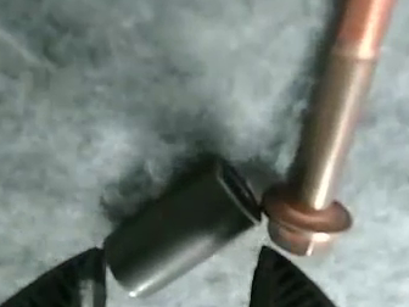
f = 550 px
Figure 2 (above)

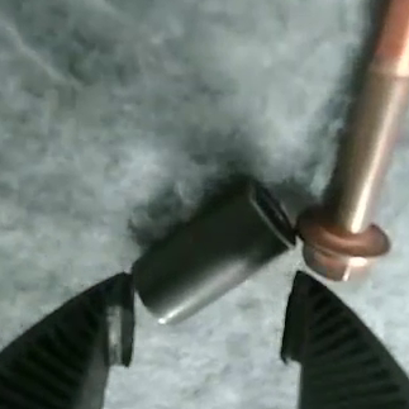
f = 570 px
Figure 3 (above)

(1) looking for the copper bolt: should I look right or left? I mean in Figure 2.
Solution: Right.
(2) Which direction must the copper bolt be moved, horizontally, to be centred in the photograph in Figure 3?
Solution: Left.
